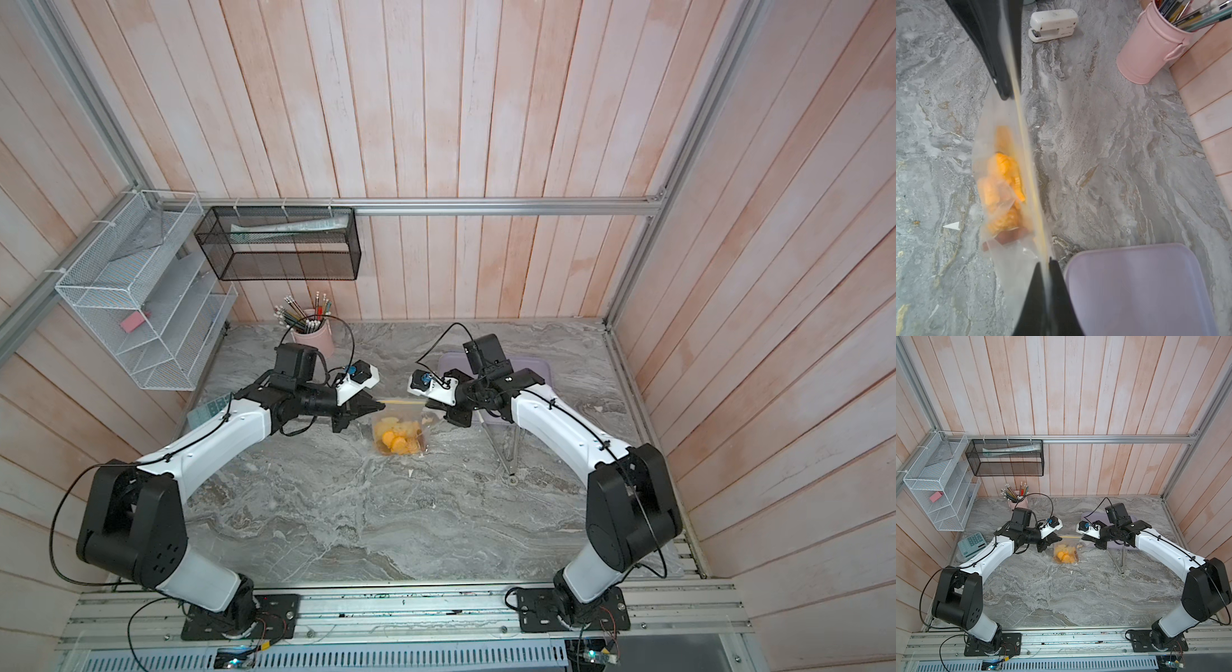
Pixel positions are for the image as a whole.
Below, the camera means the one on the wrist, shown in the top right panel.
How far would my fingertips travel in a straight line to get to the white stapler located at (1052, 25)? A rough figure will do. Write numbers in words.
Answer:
sixteen inches
